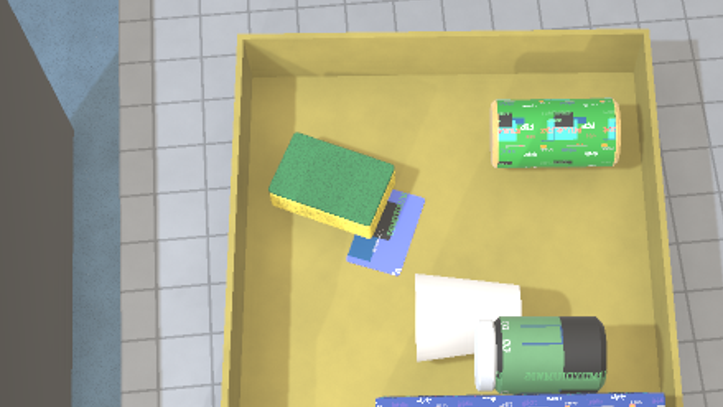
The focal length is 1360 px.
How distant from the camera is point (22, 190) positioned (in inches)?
77.33

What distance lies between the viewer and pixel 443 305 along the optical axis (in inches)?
47.43

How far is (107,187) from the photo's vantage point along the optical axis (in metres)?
2.288

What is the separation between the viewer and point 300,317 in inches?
50.75

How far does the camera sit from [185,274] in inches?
51.84

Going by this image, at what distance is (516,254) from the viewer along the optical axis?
130.5 centimetres

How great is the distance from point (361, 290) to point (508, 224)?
157 millimetres

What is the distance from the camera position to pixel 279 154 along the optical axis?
1364mm

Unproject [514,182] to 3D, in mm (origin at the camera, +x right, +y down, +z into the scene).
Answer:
(151, -21, 1338)

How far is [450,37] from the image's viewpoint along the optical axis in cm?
132.9

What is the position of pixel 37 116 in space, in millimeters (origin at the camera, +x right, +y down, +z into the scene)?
(-486, -130, 2093)

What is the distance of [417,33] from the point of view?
1331 mm

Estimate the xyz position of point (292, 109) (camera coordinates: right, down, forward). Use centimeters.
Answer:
(-6.9, -9.4, 138.5)
